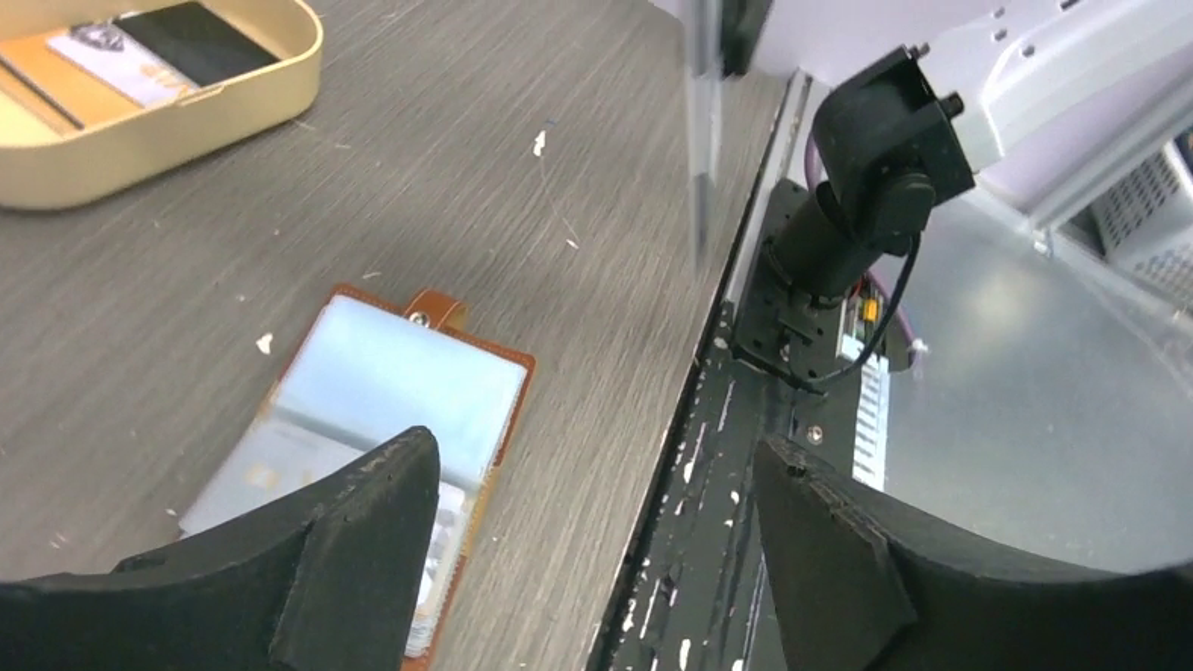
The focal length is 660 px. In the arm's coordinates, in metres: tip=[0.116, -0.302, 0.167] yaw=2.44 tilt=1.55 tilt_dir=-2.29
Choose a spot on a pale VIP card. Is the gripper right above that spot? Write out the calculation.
Pale VIP card: pixel (94, 46)
Where the gripper would land: (462, 632)
Gap right in the picture: about -0.227 m
Gap up in the picture: about 0.252 m
Picture right, in the arm's axes = (cos(yaw), sin(yaw)) = (cos(2.44), sin(2.44)) = (-0.764, 0.645)
Picture up, in the arm's axes = (-sin(yaw), cos(yaw)) = (-0.645, -0.764)
Move = gap right * picture right + gap up * picture up = -0.227 * (-0.764, 0.645) + 0.252 * (-0.645, -0.764) = (0.011, -0.339) m
Goal = tip + move = (0.116, -0.302) + (0.011, -0.339) = (0.127, -0.641) m
Length of the move = sqrt(0.011^2 + (-0.339)^2) = 0.339 m
Lined up (within 0.02 m)? 0.339 >= 0.02, so no
